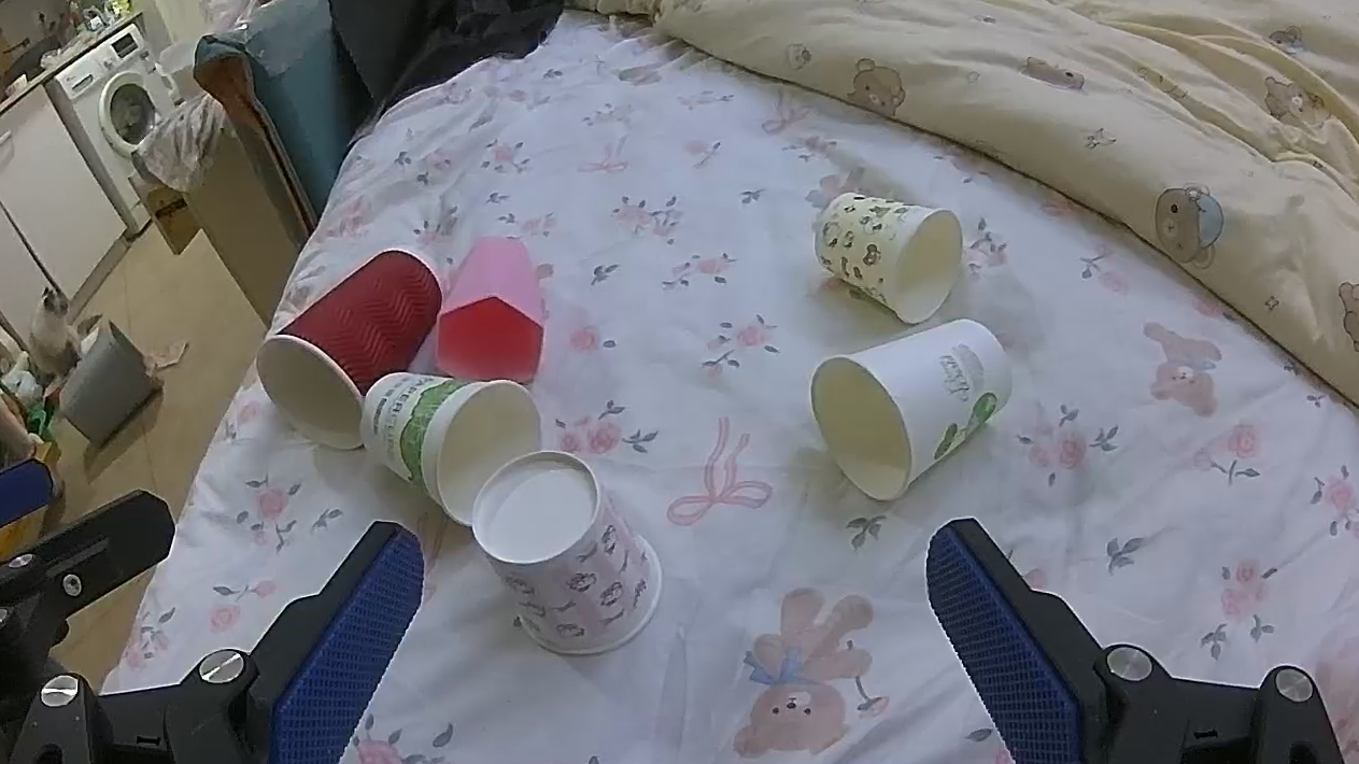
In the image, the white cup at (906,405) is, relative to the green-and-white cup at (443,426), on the right.
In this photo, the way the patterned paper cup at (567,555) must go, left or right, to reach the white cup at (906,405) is right.
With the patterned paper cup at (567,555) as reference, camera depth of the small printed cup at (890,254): farther.
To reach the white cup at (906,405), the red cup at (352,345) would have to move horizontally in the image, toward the right.
